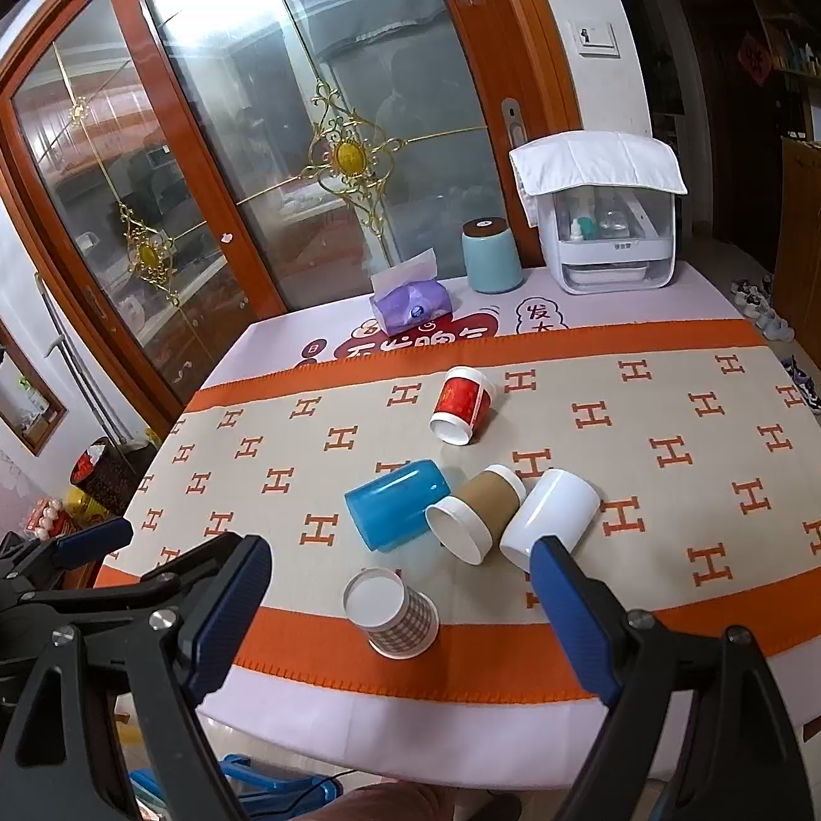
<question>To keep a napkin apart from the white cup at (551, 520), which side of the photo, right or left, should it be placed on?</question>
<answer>left</answer>
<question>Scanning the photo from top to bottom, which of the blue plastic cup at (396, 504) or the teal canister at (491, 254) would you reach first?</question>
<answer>the teal canister</answer>
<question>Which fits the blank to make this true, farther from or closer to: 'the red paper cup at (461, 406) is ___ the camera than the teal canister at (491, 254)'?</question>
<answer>closer to</answer>
